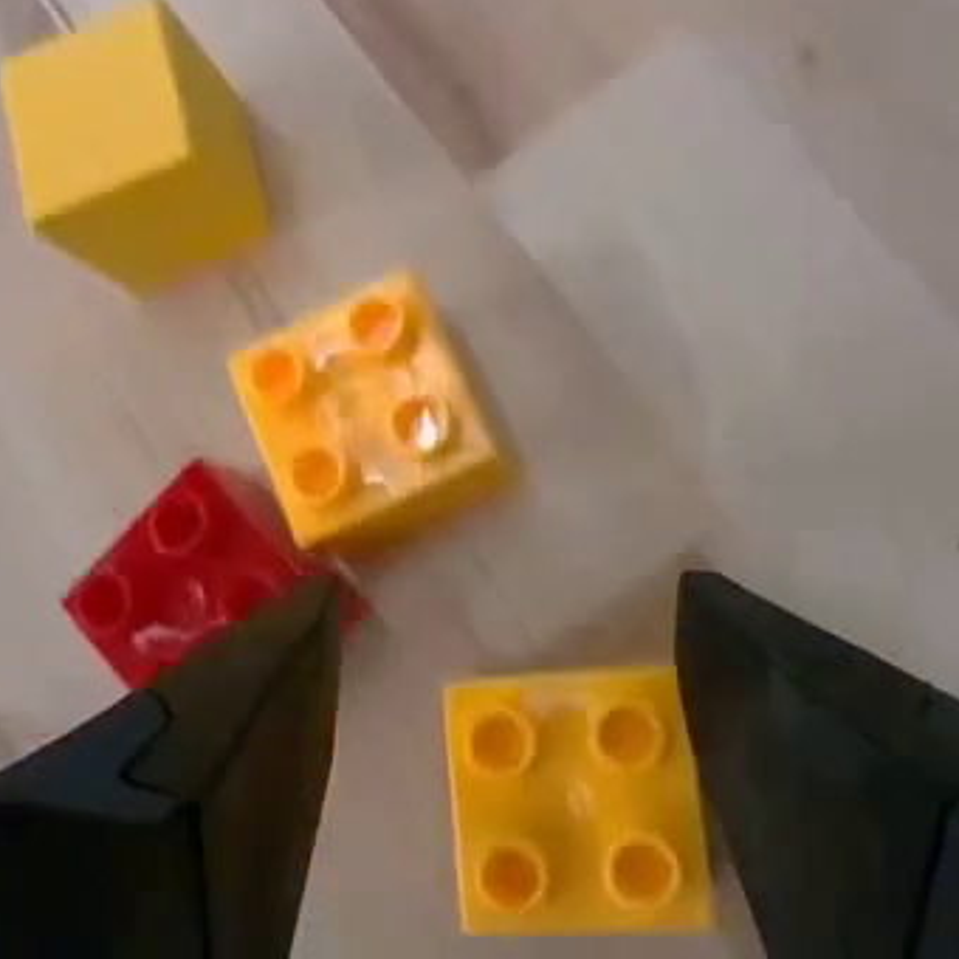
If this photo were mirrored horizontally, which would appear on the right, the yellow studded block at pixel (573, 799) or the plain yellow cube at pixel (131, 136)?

the plain yellow cube

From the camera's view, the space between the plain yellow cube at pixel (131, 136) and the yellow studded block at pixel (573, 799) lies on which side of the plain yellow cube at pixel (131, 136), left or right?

right

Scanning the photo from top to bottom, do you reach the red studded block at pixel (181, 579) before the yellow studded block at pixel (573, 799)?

yes

